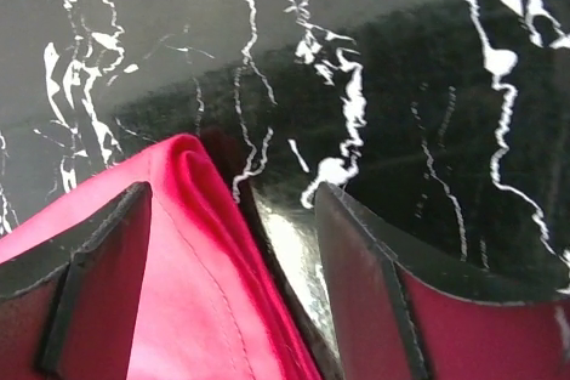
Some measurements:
Relative to my fingertips, how far to the side is the pink cloth at (217, 344) in mm? Number only. Use signs: + is right. -> -5
